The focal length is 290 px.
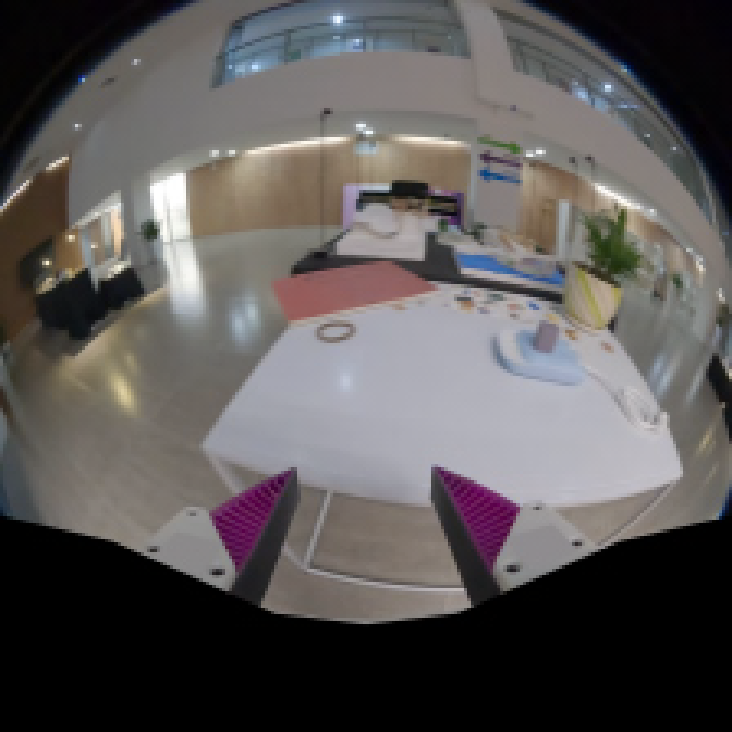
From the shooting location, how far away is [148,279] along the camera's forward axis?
360.4 cm

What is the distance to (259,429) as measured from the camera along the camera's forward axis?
0.339m

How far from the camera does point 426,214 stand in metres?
1.509

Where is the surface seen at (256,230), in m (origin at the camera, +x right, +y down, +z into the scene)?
(-2.527, -3.096, 5.716)

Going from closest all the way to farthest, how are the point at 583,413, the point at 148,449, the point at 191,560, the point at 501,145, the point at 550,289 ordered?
the point at 191,560
the point at 583,413
the point at 550,289
the point at 148,449
the point at 501,145

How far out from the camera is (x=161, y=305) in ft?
8.717

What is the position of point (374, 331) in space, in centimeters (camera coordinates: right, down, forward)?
(1.5, -6.3, 53.7)

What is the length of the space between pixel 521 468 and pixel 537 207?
231.67 inches

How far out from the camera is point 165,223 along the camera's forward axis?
16.681 ft

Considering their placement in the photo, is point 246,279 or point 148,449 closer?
point 148,449

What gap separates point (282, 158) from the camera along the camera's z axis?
461.9 cm

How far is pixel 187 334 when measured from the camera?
2099mm

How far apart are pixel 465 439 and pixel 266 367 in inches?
12.49

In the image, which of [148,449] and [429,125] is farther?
[429,125]

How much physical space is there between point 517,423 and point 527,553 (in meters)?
0.323

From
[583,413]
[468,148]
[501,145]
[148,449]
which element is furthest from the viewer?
[468,148]

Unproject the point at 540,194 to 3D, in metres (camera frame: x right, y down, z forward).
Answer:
(3.355, -3.278, 3.947)

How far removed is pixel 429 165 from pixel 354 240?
4829 millimetres

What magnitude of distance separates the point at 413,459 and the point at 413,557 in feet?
2.656

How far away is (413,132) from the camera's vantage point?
3526 millimetres

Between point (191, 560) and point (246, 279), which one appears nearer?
point (191, 560)

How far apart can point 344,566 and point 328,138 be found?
6.303 meters

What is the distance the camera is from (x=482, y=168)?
2708 millimetres
